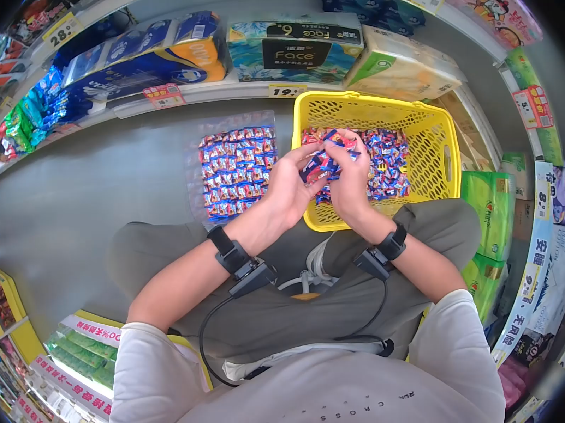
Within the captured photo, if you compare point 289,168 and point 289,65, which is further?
point 289,65

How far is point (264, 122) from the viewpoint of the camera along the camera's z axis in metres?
0.61

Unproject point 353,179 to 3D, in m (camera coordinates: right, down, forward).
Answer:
(0.098, -0.045, 0.288)

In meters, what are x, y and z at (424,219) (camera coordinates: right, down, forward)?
(0.273, 0.012, 0.353)

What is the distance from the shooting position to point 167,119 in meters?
0.61

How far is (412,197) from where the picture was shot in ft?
2.11

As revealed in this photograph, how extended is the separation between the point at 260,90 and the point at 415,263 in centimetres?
53.5

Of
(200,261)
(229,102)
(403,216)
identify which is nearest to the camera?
(200,261)

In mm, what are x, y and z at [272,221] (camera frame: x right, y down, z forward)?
(-12, 13, 284)

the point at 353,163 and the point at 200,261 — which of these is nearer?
the point at 200,261

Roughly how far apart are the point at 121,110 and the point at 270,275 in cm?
67.4

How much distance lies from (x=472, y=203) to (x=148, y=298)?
2.816ft

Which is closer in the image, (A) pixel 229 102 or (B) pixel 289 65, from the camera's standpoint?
(B) pixel 289 65

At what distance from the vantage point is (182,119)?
0.61m

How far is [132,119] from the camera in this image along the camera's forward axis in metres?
0.61

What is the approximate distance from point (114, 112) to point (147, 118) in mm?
141

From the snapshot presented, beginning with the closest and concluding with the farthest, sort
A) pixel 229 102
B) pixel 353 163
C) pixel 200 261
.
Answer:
pixel 200 261, pixel 353 163, pixel 229 102

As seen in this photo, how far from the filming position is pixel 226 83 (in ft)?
1.63

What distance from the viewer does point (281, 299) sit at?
418 millimetres

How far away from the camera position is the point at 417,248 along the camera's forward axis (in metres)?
0.28

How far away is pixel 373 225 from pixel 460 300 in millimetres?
195

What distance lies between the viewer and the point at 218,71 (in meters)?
0.44

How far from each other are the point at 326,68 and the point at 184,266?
1.615 feet
